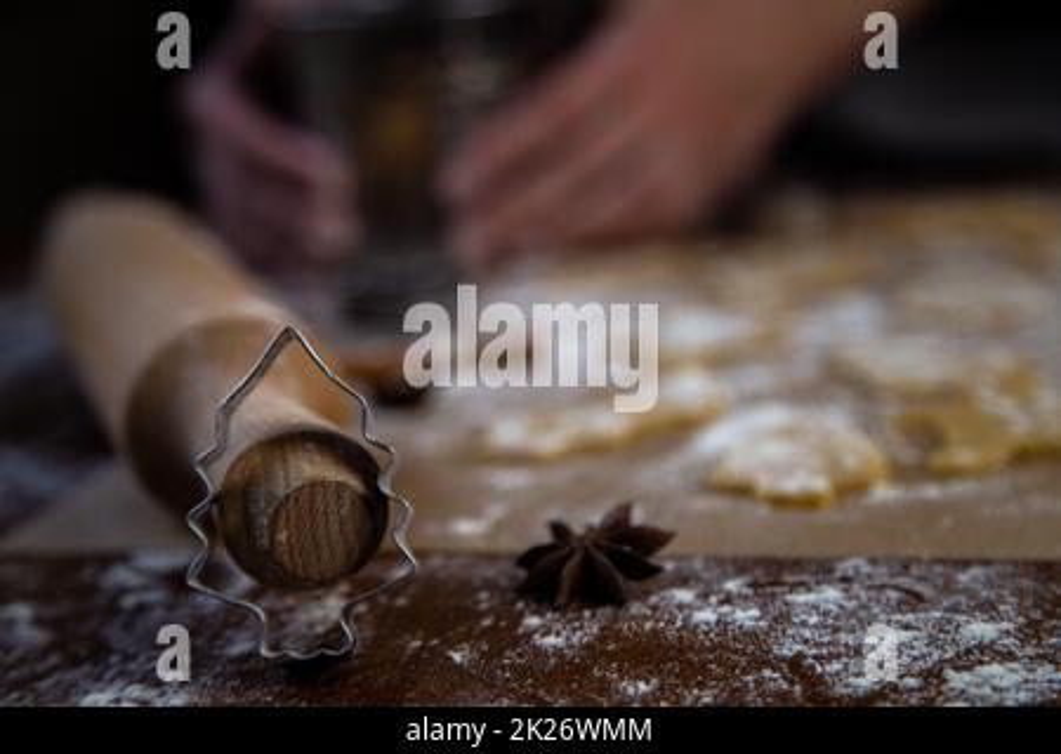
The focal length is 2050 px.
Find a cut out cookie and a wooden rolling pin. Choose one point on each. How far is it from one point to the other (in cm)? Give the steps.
Cut out cookie: at (604, 422), depth ≈ 52.5 cm
Wooden rolling pin: at (180, 373), depth ≈ 45.6 cm
Gap across the image ≈ 9.8 cm
Depth gap = 52.5 - 45.6 = 6.9 cm
Distance = √(gap across the image² + depth gap²) = √(9.8² + 6.9²) = 12.0 cm
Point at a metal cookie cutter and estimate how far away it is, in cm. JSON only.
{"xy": [213, 500], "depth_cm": 39.0}
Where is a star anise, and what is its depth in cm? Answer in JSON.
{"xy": [592, 559], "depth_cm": 42.7}
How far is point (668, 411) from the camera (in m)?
0.530
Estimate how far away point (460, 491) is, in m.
0.495
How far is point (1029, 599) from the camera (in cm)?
41.1
